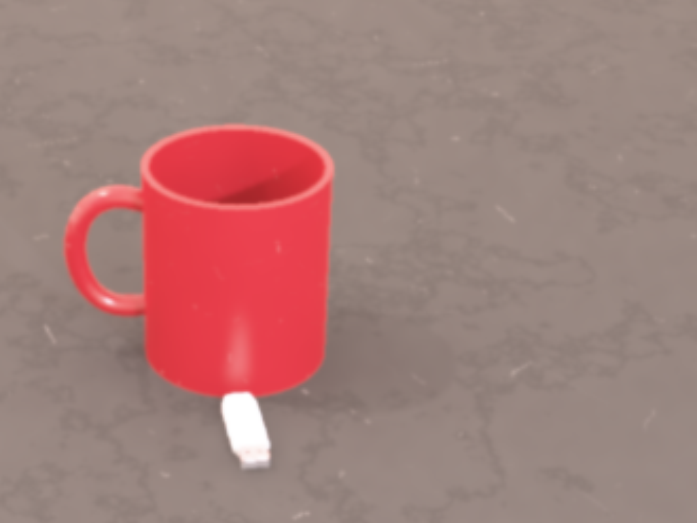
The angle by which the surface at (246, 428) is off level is 0 degrees.
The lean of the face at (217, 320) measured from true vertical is 0 degrees.
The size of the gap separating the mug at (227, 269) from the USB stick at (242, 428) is 0.7 cm.
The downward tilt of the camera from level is 29 degrees.
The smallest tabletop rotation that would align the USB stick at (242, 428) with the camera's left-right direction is 77 degrees.
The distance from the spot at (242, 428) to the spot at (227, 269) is 7.0 cm.
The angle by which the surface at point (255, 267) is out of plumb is 0 degrees.
